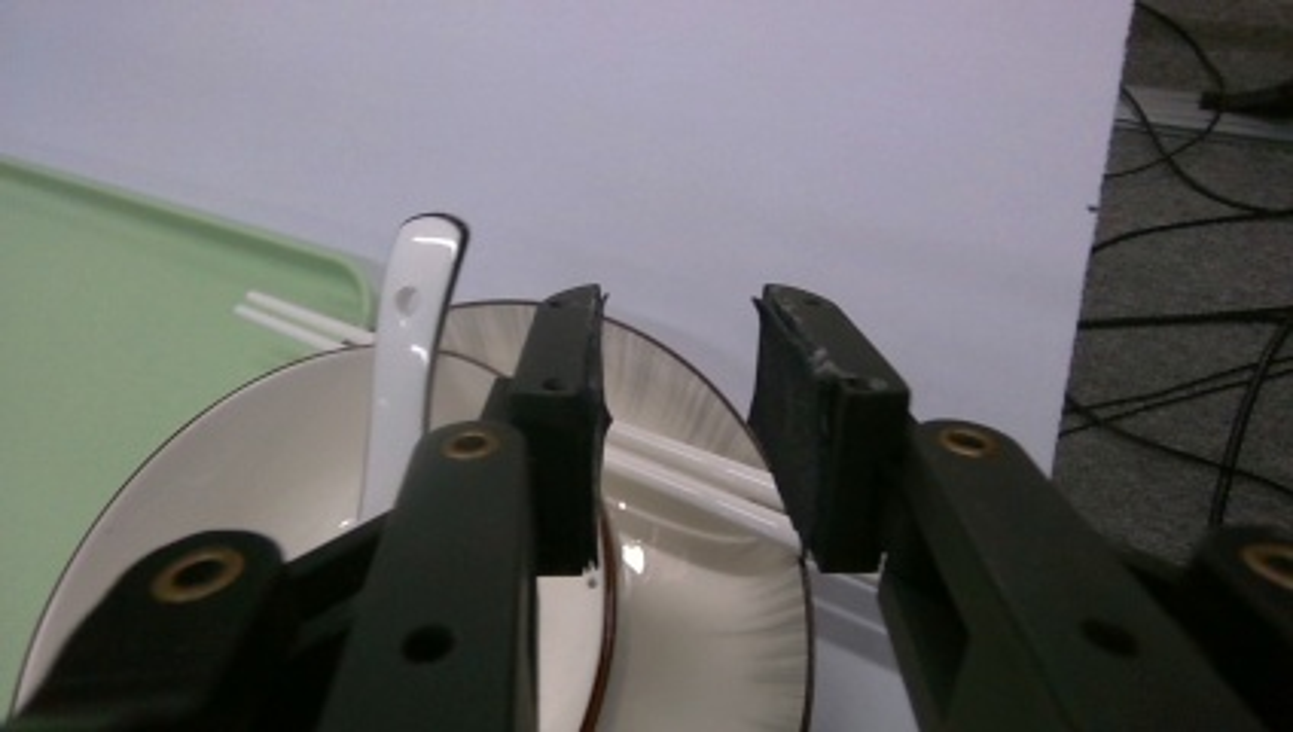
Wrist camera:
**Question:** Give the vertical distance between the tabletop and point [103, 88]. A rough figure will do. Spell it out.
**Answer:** zero millimetres

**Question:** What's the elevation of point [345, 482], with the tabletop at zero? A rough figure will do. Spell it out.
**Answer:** forty-nine millimetres

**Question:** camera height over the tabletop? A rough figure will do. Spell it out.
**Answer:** one hundred eighty-eight millimetres

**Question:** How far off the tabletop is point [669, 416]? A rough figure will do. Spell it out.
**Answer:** seventeen millimetres

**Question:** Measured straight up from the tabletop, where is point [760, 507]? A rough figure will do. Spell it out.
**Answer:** twenty-two millimetres

